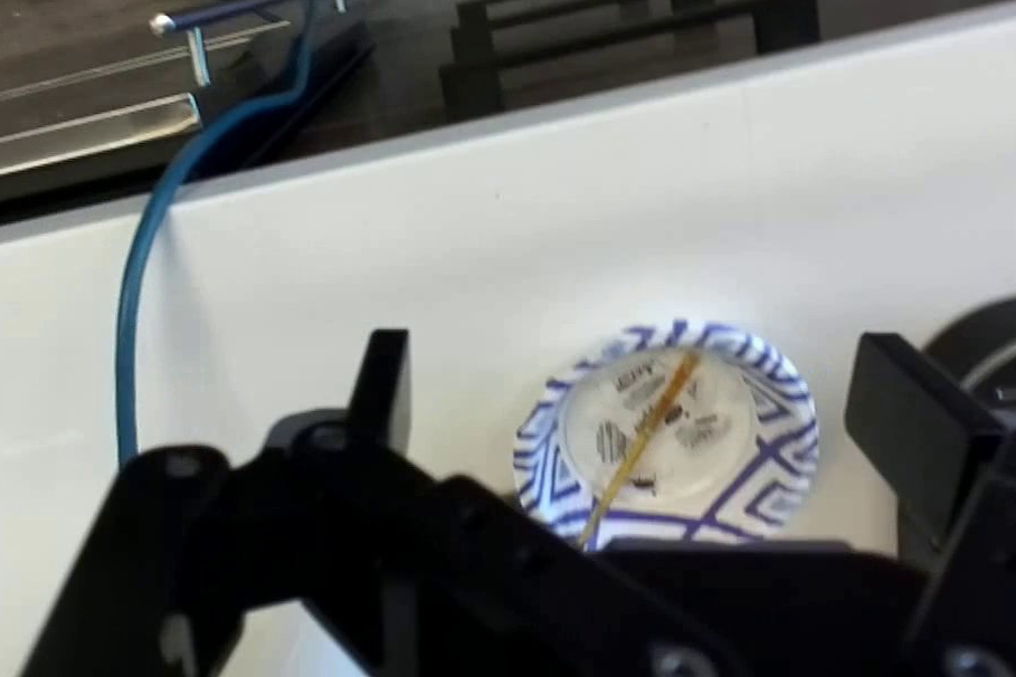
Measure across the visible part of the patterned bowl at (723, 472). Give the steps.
Physical size ~ 14.4 cm
Opposite edges: (515, 440), (816, 426)
Size in the image = sqrt((816 - 515)**2 + (440 - 426)**2) = 301 px
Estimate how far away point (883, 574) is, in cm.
9.3
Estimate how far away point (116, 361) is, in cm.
37.5
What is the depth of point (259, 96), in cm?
51.9
